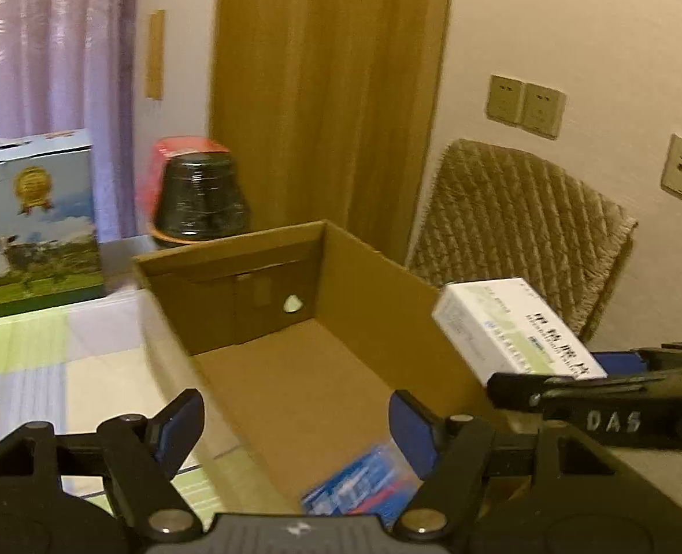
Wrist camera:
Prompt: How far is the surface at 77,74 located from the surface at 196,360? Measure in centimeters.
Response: roughly 114.5 centimeters

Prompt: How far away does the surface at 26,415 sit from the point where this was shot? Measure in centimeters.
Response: The camera is 31.3 centimeters from the surface at 26,415.

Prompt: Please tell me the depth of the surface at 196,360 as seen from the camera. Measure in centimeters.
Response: The camera is 42.7 centimeters from the surface at 196,360.

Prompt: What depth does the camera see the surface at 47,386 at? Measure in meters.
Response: It's about 0.352 meters away.

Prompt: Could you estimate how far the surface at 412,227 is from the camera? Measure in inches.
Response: It's 40.5 inches away.

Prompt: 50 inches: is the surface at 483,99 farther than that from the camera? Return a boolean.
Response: False

